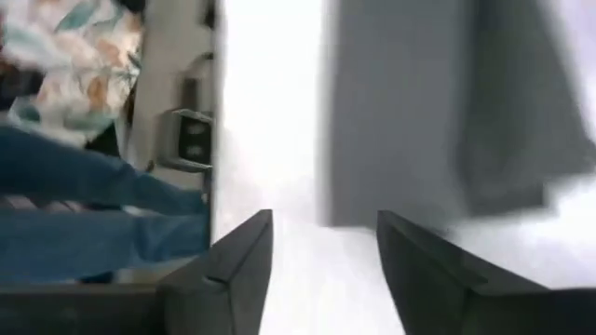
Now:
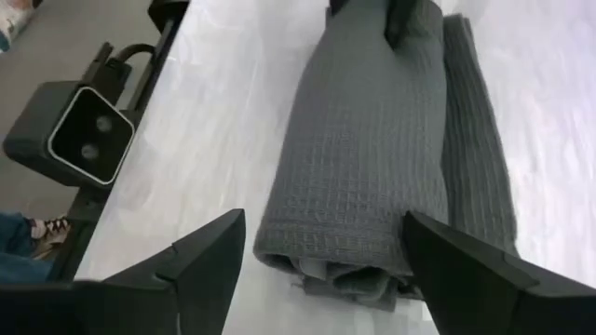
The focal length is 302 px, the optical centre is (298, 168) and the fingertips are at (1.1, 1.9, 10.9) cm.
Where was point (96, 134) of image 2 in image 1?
[195, 138]
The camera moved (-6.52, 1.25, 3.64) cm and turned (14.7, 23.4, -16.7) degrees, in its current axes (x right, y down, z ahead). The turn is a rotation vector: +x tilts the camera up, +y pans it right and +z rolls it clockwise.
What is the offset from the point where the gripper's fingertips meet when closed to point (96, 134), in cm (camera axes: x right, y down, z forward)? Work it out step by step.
Same point in image 1: (195, 138)
Lens distortion: small
Corrected for the turn = (195, 138) rotated by (-14.7, -23.4, 16.7) degrees = (33, 161)
Disparity in x = 33 - 96 = -63 px
Pixels from centre = 33 - 298 = -265 px
Depth = (focal length * move right - pixels from centre * move ahead) / disparity = (302 * (-6.52) - (-265) * 3.64) / (-63) = (-1969.04 - (-964.6)) / (-63) = -1004.44 / (-63) = 15.9 cm
Right of the camera: about -10.8 cm
Down from the camera: about -1.8 cm
From the fingertips = (right, down, depth) - fingertips = (-10.8, -1.8, 15.9) - (1.1, 1.9, 10.9) = (-11.9, -3.7, 5.0) cm
Between the fingers? no
